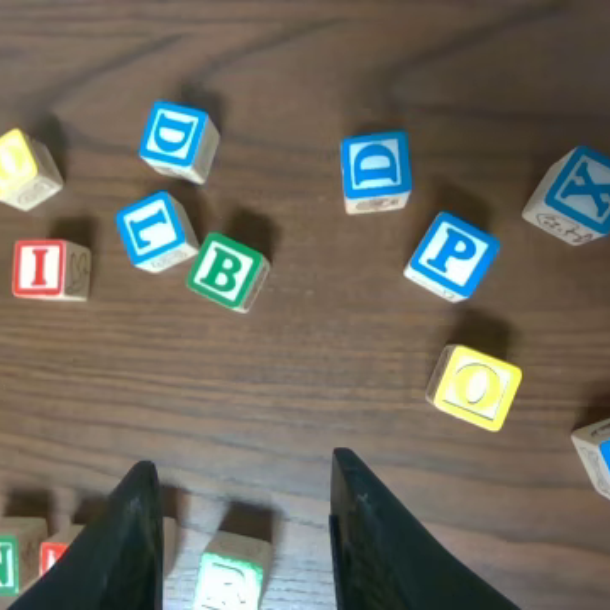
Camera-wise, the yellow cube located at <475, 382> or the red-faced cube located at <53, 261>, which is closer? the yellow cube
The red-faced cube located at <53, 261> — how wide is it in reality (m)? 0.040 m
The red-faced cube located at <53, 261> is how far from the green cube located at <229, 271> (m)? 0.095 m
